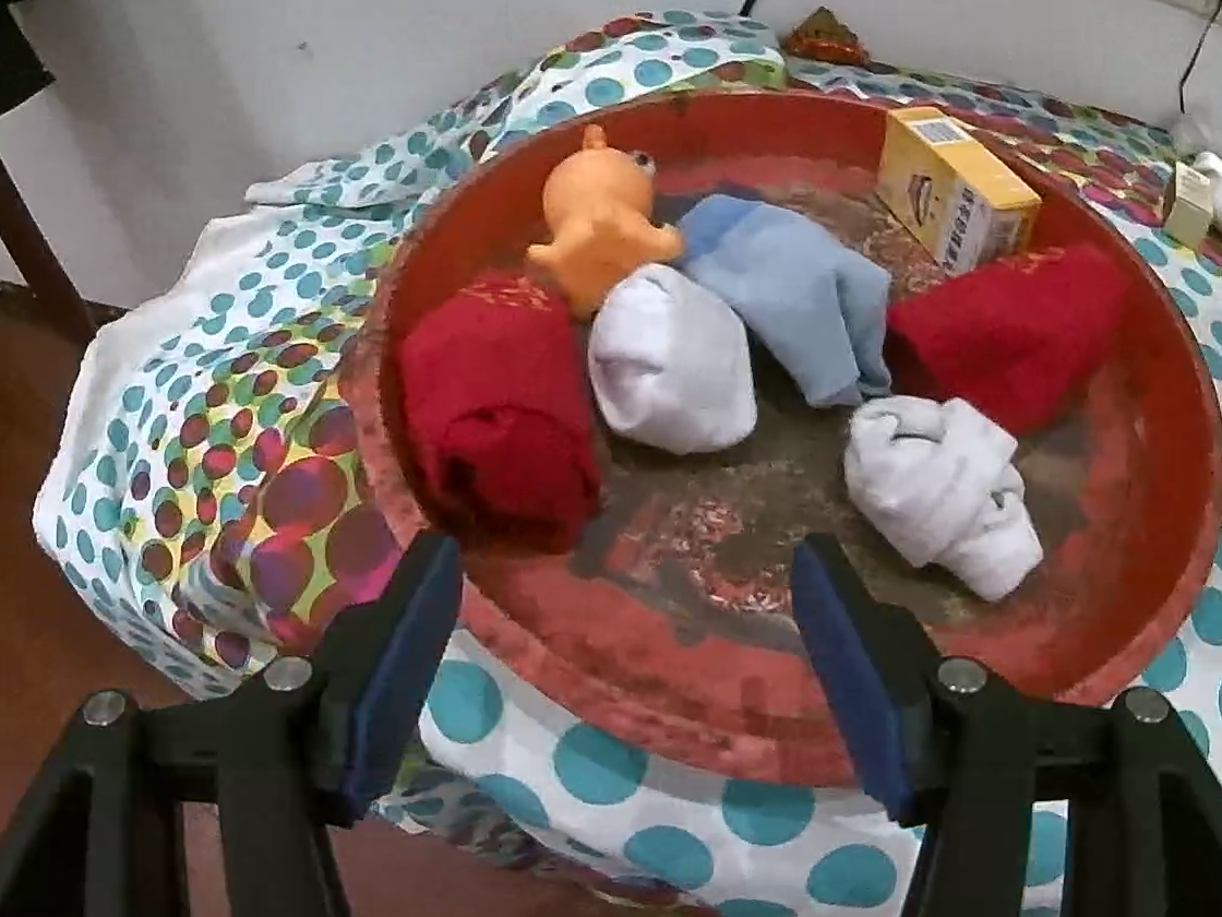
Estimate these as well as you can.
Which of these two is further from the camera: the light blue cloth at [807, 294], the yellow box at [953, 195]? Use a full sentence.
Between the yellow box at [953, 195] and the light blue cloth at [807, 294], the one that lies farther from the camera is the yellow box.

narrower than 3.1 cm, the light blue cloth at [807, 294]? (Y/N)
N

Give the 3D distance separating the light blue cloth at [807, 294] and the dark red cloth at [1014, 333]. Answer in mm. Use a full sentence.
The light blue cloth at [807, 294] and the dark red cloth at [1014, 333] are 75 mm apart.

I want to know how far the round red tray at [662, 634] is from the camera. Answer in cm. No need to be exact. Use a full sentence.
In camera coordinates, the round red tray at [662, 634] has a depth of 18 cm.

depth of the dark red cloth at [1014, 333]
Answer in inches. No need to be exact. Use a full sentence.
The z-distance from the camera to the dark red cloth at [1014, 333] is 8 in.

